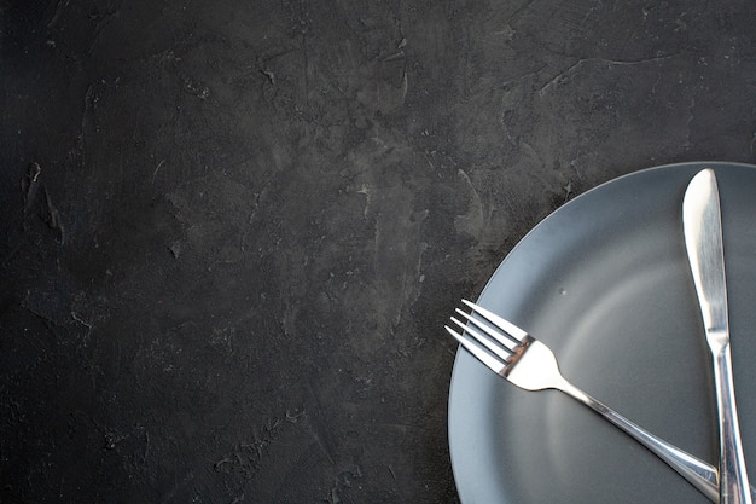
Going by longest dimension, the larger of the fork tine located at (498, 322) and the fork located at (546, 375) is the fork.
